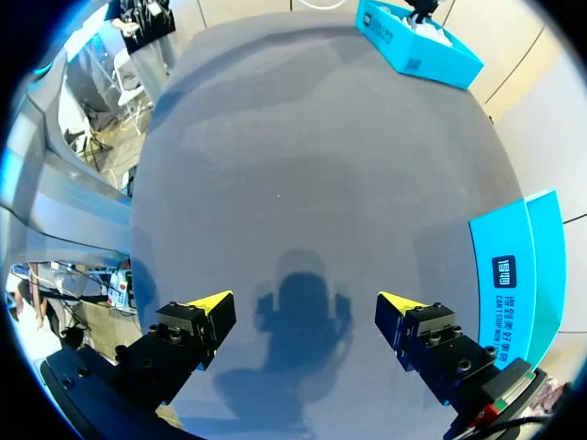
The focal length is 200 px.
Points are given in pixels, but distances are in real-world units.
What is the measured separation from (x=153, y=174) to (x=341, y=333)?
0.435m

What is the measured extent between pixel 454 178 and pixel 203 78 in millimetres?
626

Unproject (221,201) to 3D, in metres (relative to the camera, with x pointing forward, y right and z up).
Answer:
(0.295, -0.112, 0.030)

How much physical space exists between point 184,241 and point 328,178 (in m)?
0.249

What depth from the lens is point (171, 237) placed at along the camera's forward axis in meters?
0.285

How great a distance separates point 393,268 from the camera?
259 millimetres

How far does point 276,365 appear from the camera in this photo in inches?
9.21

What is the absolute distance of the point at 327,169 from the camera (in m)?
0.299

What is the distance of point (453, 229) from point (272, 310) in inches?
12.97

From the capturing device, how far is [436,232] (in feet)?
0.873

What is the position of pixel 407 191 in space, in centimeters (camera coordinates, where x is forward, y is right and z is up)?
(28.4, 18.6, 4.7)

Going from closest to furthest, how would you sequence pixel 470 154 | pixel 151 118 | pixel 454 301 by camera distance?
1. pixel 454 301
2. pixel 470 154
3. pixel 151 118

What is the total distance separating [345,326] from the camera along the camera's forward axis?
24.4 centimetres

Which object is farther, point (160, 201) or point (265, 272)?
point (160, 201)

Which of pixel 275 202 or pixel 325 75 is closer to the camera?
pixel 275 202

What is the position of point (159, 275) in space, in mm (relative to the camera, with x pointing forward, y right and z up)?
(271, -229, -92)

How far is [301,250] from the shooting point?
272 mm

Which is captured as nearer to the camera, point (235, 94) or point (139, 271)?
point (139, 271)

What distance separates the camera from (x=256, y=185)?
0.977ft

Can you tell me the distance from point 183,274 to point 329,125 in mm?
349

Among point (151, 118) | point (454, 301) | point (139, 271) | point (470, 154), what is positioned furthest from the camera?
point (151, 118)

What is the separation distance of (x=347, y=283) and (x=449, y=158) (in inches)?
12.84

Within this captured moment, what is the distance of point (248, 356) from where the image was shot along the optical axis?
23.8cm
